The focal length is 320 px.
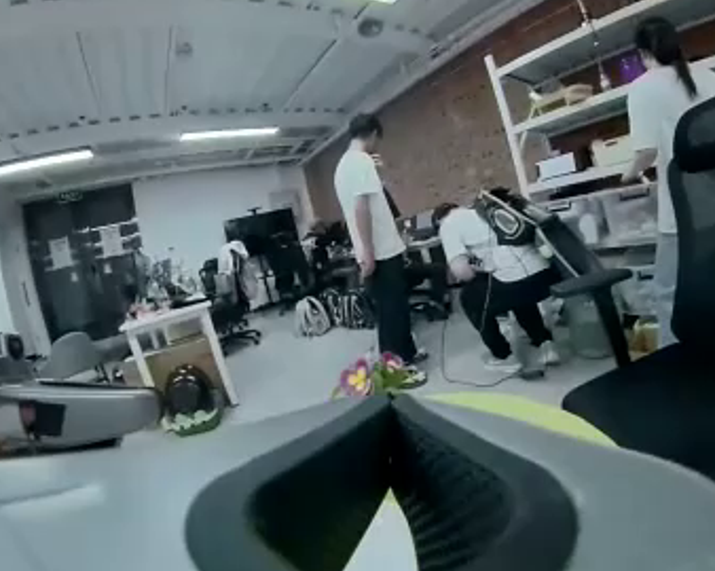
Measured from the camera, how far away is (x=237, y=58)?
8.050 feet

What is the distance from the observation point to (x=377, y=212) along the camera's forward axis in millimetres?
1706

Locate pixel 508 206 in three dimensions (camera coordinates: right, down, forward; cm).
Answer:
(69.2, -35.5, 132.9)

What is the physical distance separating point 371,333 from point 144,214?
4004 millimetres

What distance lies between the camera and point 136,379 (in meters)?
1.891

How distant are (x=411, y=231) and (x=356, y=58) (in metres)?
2.017

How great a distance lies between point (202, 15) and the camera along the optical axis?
5.429 ft

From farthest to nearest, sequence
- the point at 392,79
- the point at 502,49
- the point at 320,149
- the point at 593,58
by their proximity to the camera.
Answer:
the point at 320,149
the point at 392,79
the point at 502,49
the point at 593,58

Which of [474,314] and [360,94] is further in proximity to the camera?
[360,94]

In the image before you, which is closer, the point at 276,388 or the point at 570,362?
the point at 570,362

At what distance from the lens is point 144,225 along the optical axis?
14.676 ft

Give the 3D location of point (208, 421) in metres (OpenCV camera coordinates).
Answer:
(-0.909, 0.841, 1.846)

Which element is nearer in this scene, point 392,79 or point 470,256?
point 470,256

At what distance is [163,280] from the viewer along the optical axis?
2.822 m

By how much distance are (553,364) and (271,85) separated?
145.49 inches

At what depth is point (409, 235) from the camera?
340.8 centimetres

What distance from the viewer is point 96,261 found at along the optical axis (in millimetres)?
4220

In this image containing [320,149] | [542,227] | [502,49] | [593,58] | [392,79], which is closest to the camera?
[542,227]

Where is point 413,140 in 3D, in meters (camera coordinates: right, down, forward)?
(0.611, -1.615, 3.288)

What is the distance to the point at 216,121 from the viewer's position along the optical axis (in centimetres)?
346.5

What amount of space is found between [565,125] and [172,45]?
3147 millimetres

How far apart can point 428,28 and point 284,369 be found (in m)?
3.467

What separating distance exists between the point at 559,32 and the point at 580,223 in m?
1.611
